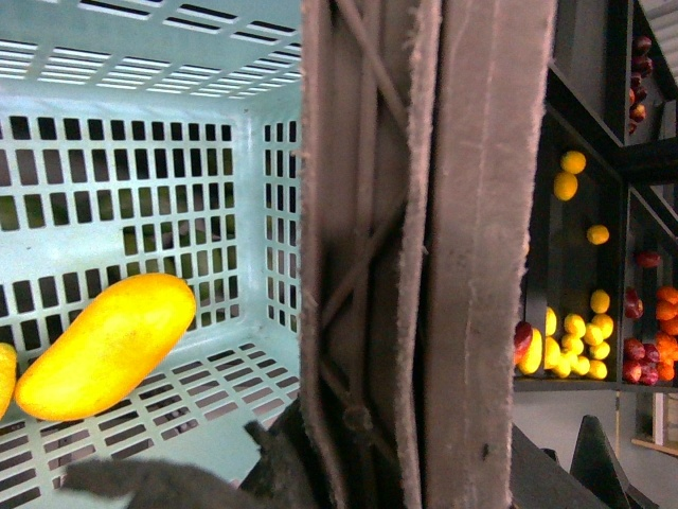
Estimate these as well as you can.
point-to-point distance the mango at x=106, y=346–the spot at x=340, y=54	250 mm
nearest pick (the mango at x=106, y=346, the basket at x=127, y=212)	The mango
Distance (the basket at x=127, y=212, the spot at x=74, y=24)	151 mm
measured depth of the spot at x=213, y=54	215 mm
